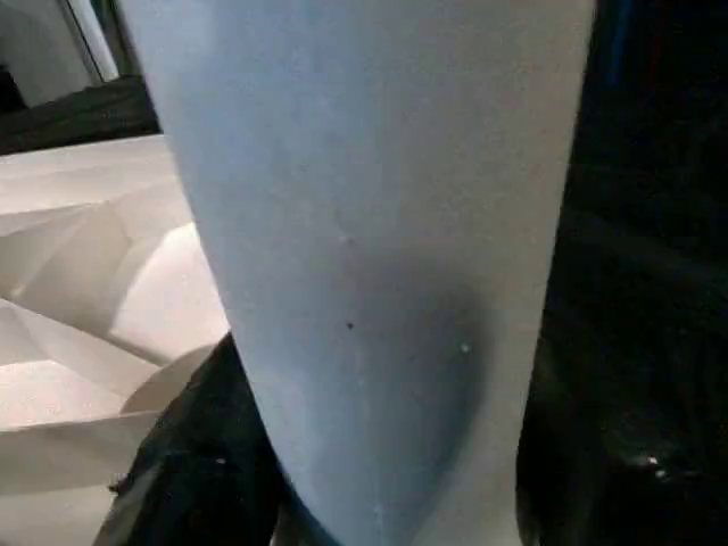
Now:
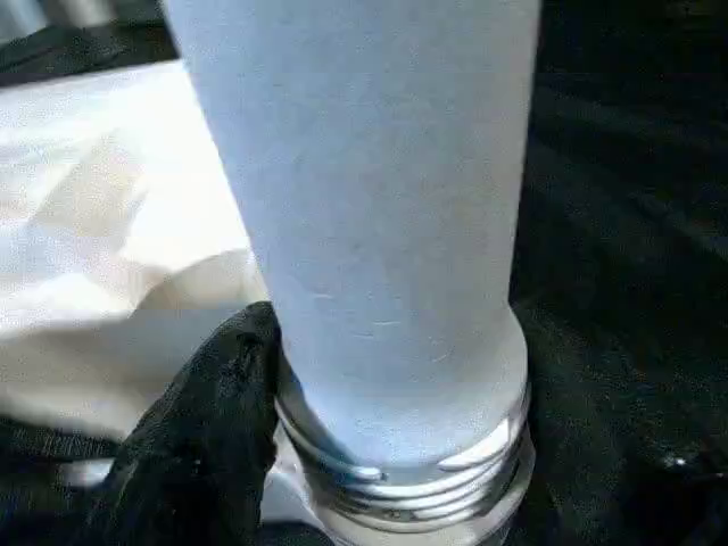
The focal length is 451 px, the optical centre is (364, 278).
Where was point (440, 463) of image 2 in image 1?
out of view
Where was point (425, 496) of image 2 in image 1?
out of view
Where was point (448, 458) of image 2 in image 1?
out of view
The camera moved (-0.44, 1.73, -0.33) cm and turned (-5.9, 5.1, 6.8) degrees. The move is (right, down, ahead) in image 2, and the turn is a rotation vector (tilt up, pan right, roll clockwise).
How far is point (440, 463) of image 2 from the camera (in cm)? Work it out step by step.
Match in image 1: out of view, so can't triangulate
Estimated depth ≈ 8.1 cm
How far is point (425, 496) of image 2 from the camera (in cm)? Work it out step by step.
Match in image 1: out of view, so can't triangulate
Estimated depth ≈ 8.3 cm
